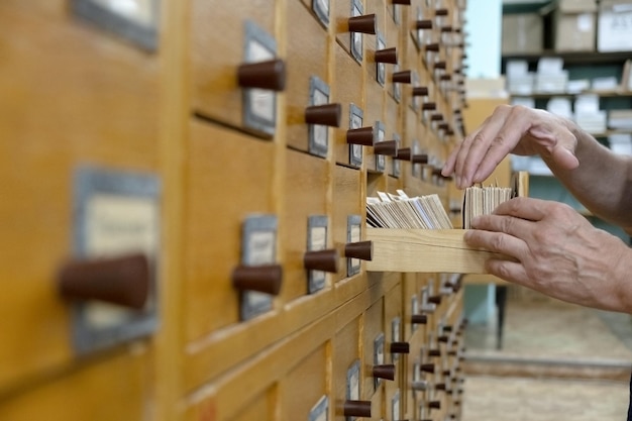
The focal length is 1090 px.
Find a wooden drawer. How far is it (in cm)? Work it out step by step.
Position in the image: (219, 219)
Opposite edges: (203, 334), (231, 130)
Size in the image = √((231 − 203)² + (334 − 130)²) = 206 px
True size ≈ 11.5 cm
Distance from the camera = focal length × true size ÷ size in the image = 1090 × 11.5 ÷ 206 = 60.8 cm
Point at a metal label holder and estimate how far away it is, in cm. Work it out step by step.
Position in the image: (86, 247)
Opposite edges: (110, 346), (118, 171)
Size in the image = √((118 − 110)² + (346 − 171)²) = 175 px
True size ≈ 8.0 cm
Distance from the camera = focal length × true size ÷ size in the image = 1090 × 8.0 ÷ 175 = 49.8 cm
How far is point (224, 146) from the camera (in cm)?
61.5
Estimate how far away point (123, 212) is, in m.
0.502
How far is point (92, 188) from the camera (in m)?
0.483
